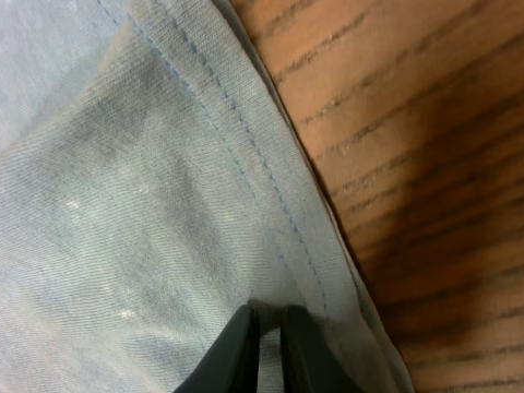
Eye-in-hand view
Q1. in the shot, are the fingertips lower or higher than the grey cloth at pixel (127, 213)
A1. Lower

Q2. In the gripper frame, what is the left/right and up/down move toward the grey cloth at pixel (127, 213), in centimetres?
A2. Left by 4.0 centimetres / up by 2.4 centimetres

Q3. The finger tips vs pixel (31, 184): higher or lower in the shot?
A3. Lower

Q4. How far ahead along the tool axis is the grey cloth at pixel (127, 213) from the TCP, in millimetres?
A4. 18 millimetres

